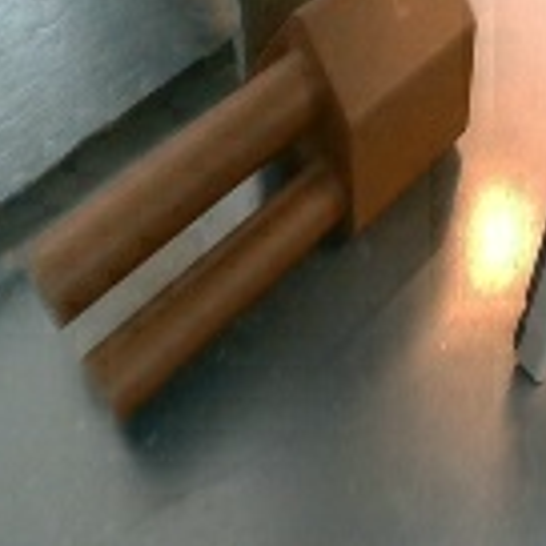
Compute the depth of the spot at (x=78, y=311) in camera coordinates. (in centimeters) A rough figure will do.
12 centimeters.

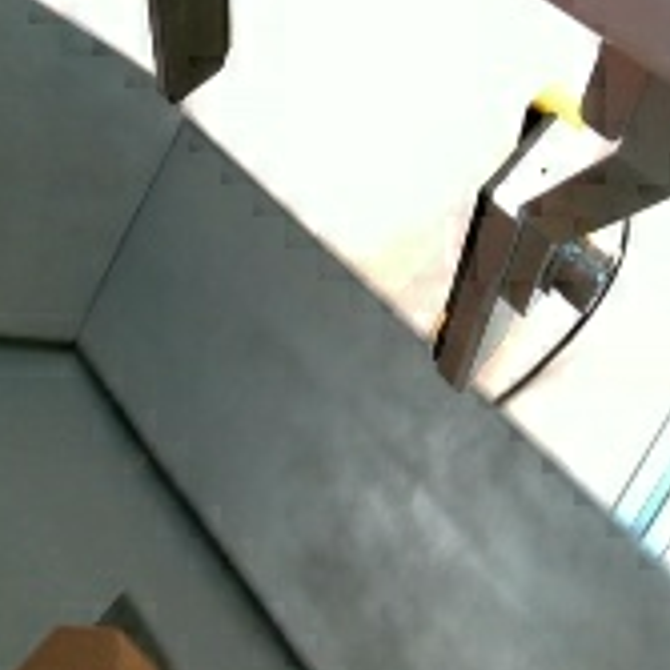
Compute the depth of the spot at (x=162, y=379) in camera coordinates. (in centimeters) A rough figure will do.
46 centimeters.

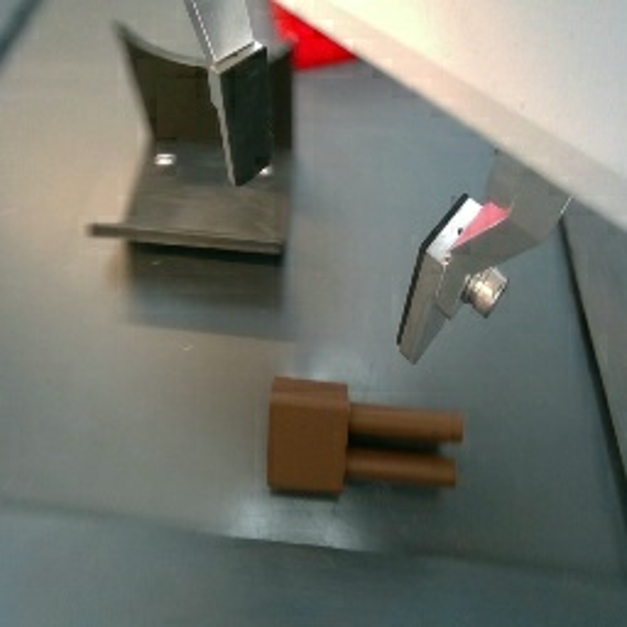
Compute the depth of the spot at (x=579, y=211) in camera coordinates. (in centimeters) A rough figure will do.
28 centimeters.

